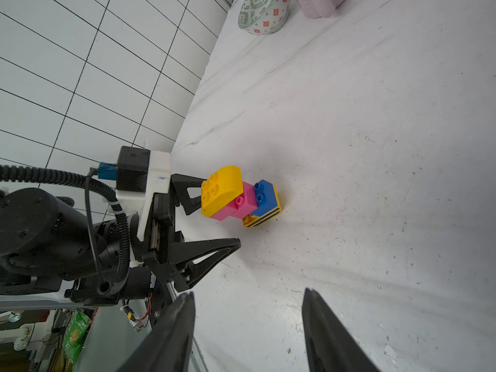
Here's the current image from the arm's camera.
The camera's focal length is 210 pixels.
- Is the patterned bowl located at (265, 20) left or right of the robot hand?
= right
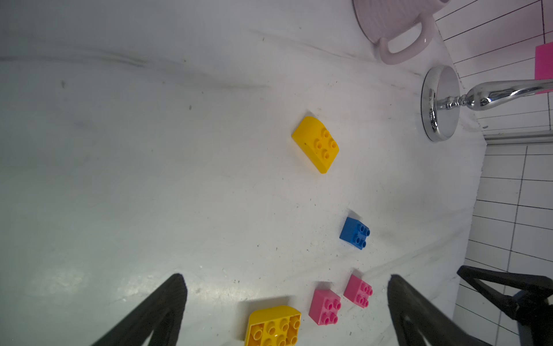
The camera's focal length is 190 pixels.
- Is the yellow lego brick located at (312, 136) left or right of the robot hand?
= right
